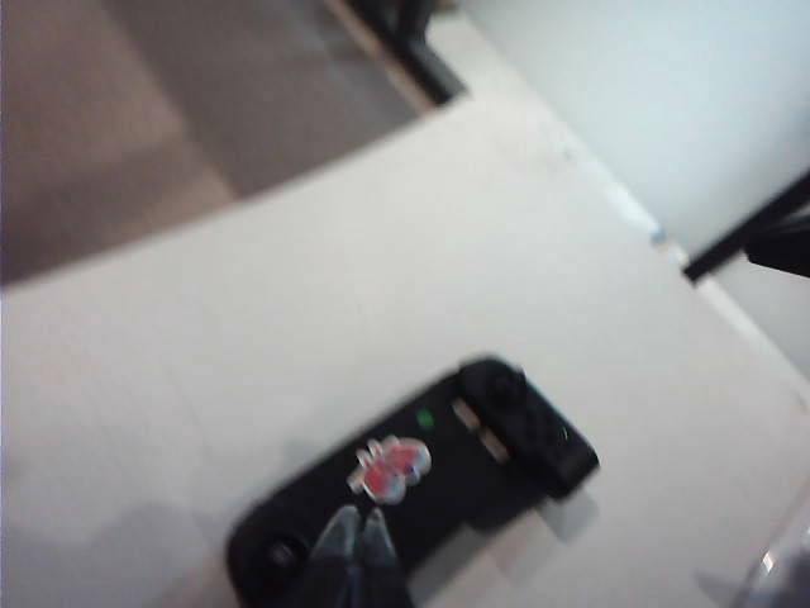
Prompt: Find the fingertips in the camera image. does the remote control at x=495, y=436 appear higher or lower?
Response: In the camera image, the remote control at x=495, y=436 appears higher than the fingertips.

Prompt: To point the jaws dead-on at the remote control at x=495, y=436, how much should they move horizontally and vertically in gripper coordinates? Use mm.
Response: Move 58 millimetres to the right and 174 millimetres down.

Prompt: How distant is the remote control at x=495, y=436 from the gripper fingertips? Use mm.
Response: 286 millimetres from the fingertips.

